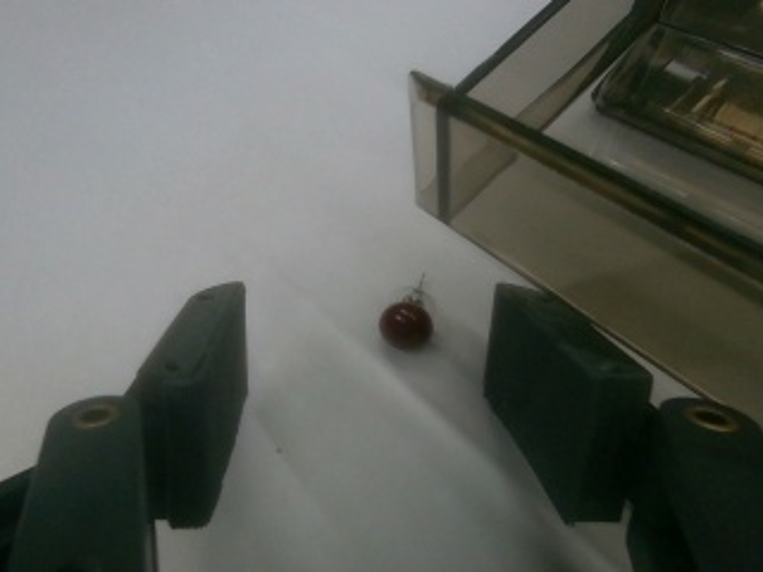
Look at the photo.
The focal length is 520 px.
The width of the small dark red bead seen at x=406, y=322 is 1.1 cm.
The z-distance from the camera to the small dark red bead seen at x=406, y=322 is 10.9 cm.
